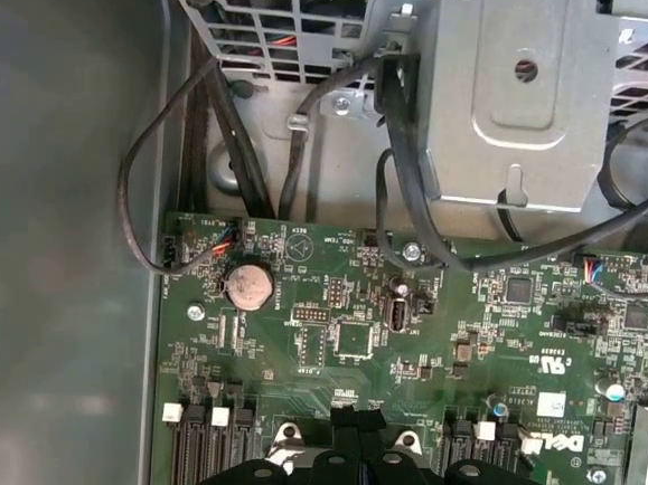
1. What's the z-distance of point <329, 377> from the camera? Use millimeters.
approximately 205 millimeters
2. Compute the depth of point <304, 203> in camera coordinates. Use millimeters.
approximately 217 millimeters
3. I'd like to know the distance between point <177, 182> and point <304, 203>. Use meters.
approximately 0.061 meters
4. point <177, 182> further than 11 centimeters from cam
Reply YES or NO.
YES
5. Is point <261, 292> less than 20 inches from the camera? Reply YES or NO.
YES
